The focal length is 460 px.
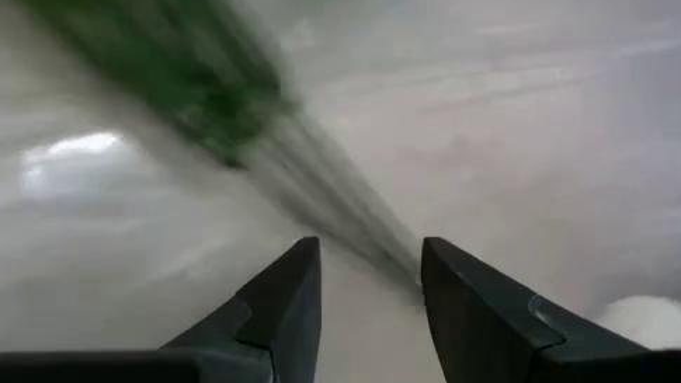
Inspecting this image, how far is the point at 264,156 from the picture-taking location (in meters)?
0.128

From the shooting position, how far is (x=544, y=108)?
0.196m

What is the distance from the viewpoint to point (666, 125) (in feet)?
0.825

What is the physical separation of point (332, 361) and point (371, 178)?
0.056 meters

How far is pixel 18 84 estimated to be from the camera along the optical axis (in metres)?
0.098

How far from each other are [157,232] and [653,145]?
0.251m

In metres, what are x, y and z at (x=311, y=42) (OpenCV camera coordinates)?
(-0.009, -0.046, 0.139)

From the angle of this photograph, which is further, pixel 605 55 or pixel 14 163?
pixel 605 55

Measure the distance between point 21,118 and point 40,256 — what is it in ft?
0.100

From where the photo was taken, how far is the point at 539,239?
0.610ft

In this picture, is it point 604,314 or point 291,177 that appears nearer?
point 291,177

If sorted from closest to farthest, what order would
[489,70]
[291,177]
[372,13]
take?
[291,177] → [372,13] → [489,70]

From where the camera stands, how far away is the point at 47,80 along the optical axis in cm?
10.0

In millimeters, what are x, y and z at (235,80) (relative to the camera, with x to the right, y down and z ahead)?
(-29, -31, 126)

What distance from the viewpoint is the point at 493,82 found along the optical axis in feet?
0.593

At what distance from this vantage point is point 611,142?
221mm

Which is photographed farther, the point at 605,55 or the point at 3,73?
the point at 605,55

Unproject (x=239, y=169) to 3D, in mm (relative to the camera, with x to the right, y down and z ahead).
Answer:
(-28, -6, 124)

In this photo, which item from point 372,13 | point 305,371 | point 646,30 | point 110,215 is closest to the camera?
point 305,371

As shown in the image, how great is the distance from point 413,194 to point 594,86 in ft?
0.420

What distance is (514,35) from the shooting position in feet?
0.625

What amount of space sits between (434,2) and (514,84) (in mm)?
49

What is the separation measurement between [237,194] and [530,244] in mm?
121
